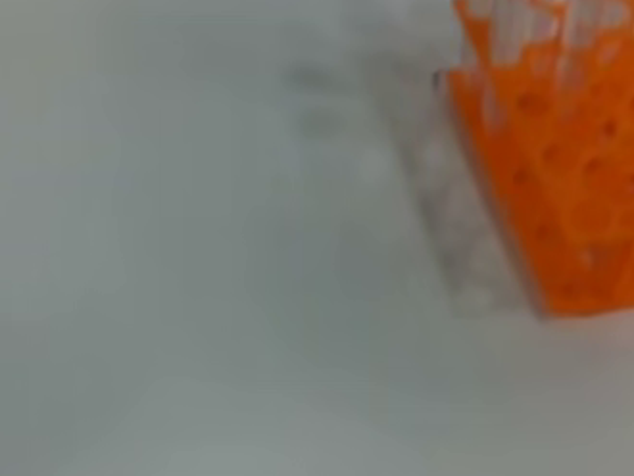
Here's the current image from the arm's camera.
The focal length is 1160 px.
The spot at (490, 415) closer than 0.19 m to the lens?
no
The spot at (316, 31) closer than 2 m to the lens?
yes
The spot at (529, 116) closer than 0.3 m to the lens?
no
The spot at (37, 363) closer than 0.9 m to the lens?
yes
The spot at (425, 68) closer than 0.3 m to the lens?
no
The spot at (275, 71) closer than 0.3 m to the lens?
no
